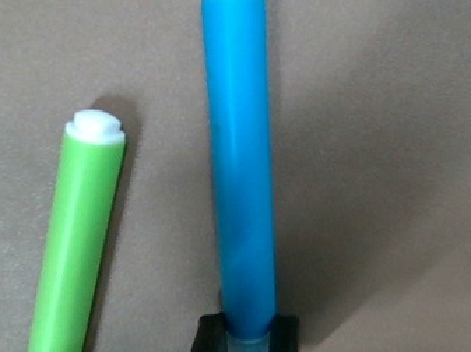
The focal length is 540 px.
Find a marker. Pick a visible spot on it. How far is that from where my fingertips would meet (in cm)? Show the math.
Where the fingertips would meet: pixel (248, 345), depth ≈ 16.4 cm
Marker: pixel (92, 150), depth ≈ 13.1 cm
Ahead = object depth − fingertip depth = 13.1 − 16.4 = -3.3 cm
Right of the fingertips ≈ -3.6 cm
Down from the fingertips ≈ -5.9 cm
Total distance = √(ahead² + right² + down²) = √((-3.3)² + (-3.6)² + (-5.9)²) = 7.7 cm
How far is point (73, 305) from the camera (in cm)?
14.4
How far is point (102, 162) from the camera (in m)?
0.133
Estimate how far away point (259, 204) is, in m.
0.136
